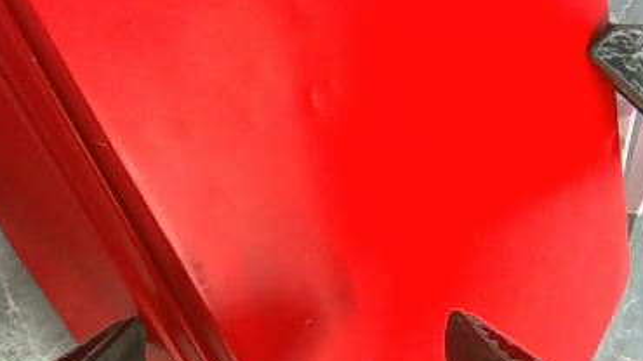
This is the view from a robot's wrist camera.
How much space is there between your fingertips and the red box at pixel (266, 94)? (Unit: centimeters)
5

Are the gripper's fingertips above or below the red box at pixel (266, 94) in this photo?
below

